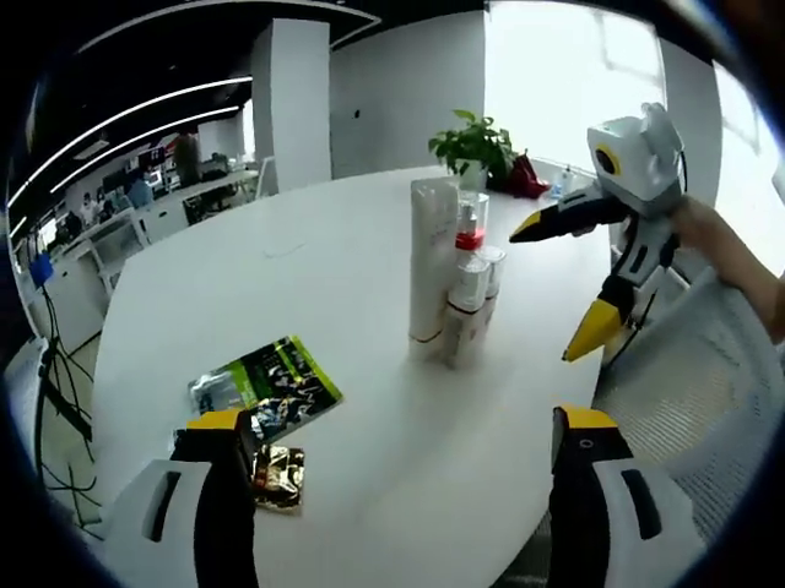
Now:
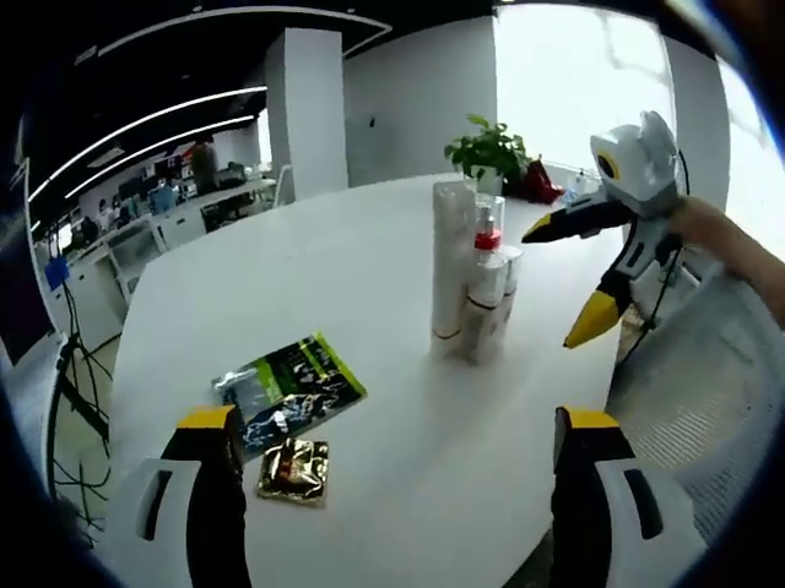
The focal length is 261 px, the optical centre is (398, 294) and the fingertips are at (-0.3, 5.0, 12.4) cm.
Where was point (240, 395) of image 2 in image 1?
[215, 399]
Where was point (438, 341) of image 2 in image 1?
[417, 344]
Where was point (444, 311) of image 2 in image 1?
[423, 315]
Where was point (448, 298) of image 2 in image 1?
[426, 301]
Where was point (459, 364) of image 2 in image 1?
[438, 368]
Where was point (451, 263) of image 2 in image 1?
[430, 265]
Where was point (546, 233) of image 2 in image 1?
[535, 232]
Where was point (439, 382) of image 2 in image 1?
[418, 387]
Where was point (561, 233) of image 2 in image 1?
[551, 231]
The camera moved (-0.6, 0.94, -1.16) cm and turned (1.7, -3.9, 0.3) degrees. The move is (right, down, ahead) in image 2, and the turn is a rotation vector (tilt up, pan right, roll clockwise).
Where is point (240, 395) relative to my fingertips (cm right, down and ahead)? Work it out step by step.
Match in image 1: (215, 399)
Lens distortion: too large to triangulate
Estimated depth ≈ 23.3 cm
Right of the camera ≈ -17.4 cm
Down from the camera ≈ 11.2 cm
Offset = (right, down, depth) − fingertips = (-17.4, 11.2, 23.3) − (-0.3, 5.0, 12.4) = (-17.1, 6.2, 10.9) cm
If I closed now, would that point be between the fingertips? no
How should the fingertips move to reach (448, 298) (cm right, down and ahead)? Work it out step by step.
Match in image 1: (426, 301)
Lens distortion: small
Corrected for the turn = (426, 301) rotated by (-1.7, 3.9, -0.3) degrees = (444, 309)
Disparity in y = 309 − 298 = 11 px
Pixels from centre = 309 − 294 = 15 px
Depth = (focal length × move down − pixels from centre × move ahead) ÷ disparity = (261 × 0.94 − 15 × (-1.16)) ÷ 11 = (245.34 − (-17.4)) ÷ 11 = 262.74 ÷ 11 = 23.9 cm
Right of the camera = (x − centre x) × depth ÷ focal length = (448 − 398) × 23.9 ÷ 261 = 4.6 cm
Down from the camera = (y − centre y) × depth ÷ focal length = (298 − 294) × 23.9 ÷ 261 = 0.4 cm
Offset = (right, down, depth) − fingertips = (4.6, 0.4, 23.9) − (-0.3, 5.0, 12.4) = (4.9, -4.6, 11.5) cm
If I closed now, would that point be between the fingertips? no
